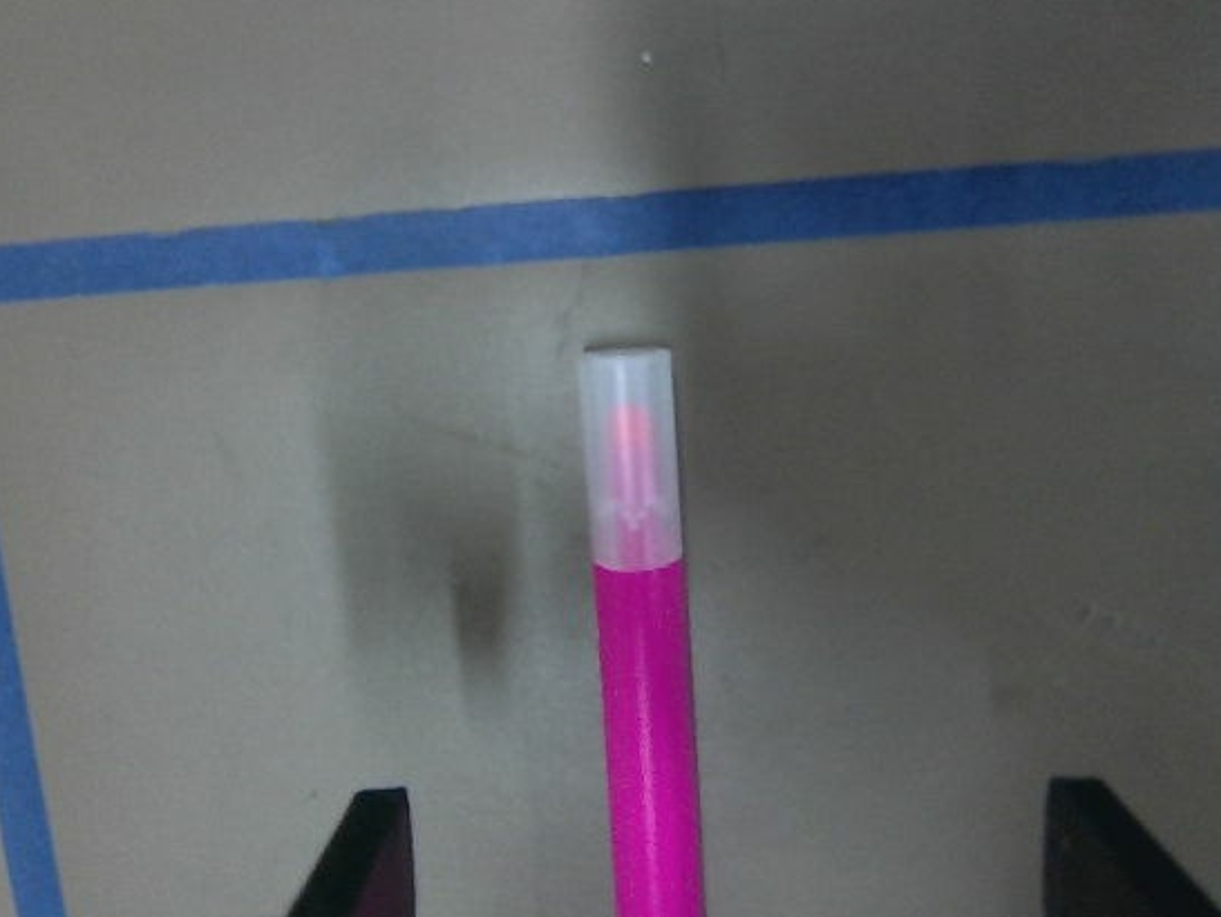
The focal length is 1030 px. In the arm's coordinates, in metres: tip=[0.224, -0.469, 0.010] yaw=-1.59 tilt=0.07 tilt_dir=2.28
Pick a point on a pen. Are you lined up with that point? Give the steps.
Pen: pixel (656, 770)
Spot straight below the gripper: (717, 744)
Offset right in the image ≈ -0.011 m
Offset up in the image ≈ -0.001 m
Image right, in the arm's axes = (cos(yaw), sin(yaw)) = (cos(-1.59), sin(-1.59)) = (-0.019, -1.000)
Image up, in the arm's axes = (-sin(yaw), cos(yaw)) = (1.000, -0.019)
Move = offset right × image right + offset up × image up = -0.011 × (-0.019, -1.000) + (-0.001) × (1.000, -0.019) = (-0.001, 0.011) m
Target = tip + move = (0.224, -0.469) + (-0.001, 0.011) = (0.223, -0.458) m
Distance to move = √((-0.001)² + 0.011²) = 0.011 m
Lined up (within 0.02 m)? 0.011 < 0.02, so yes
